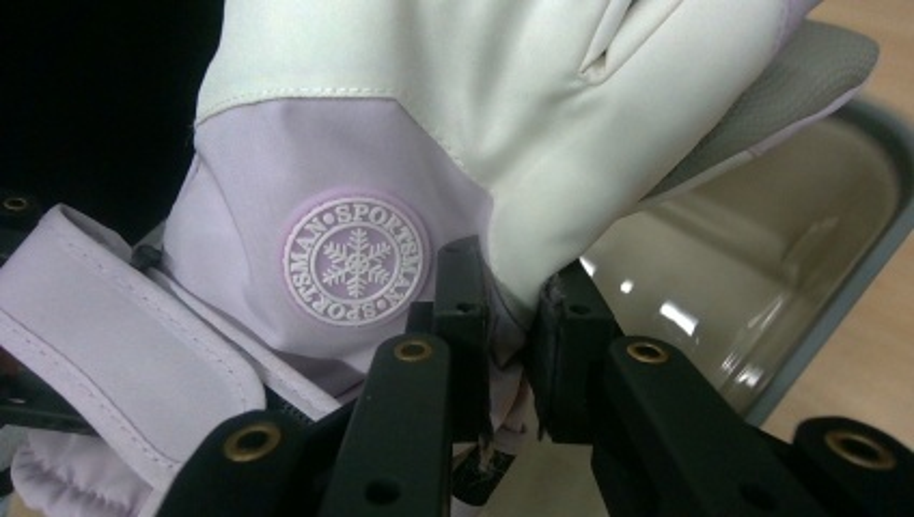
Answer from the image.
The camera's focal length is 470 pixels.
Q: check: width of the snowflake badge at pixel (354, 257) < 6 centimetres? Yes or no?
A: yes
